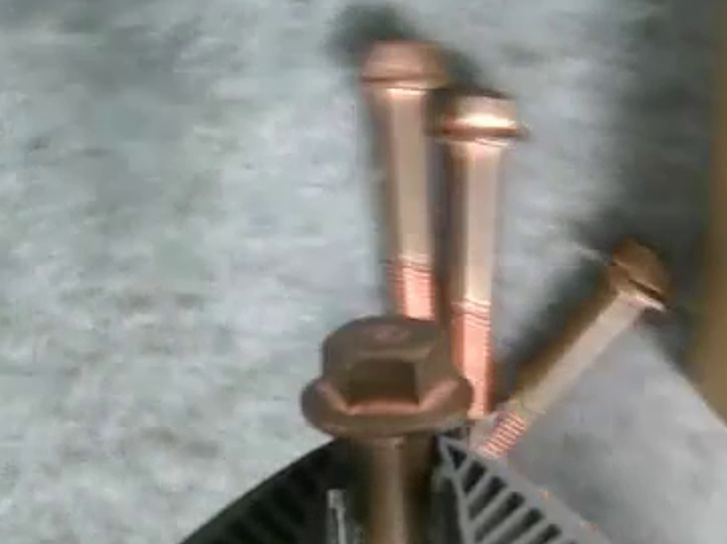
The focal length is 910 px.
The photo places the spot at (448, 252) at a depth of 8.1 in.
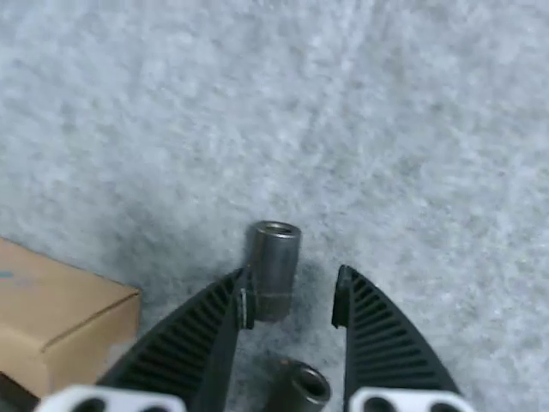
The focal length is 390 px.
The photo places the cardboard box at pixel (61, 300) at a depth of 5.9 in.
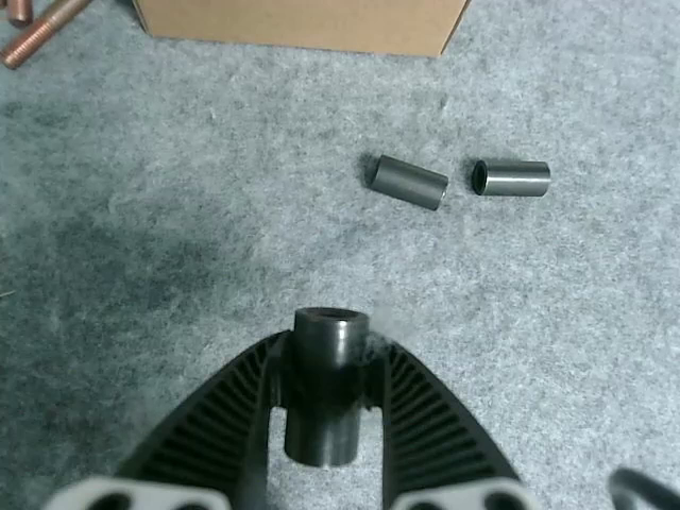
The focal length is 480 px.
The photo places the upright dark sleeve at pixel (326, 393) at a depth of 4.3 in.
